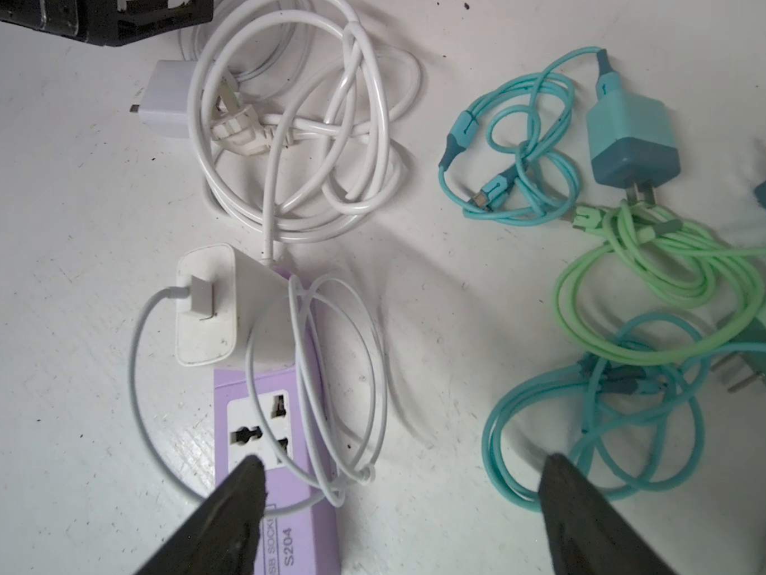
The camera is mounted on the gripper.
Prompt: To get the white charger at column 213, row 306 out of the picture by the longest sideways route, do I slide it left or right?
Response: right

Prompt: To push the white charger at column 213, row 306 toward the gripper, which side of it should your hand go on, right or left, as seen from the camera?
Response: left

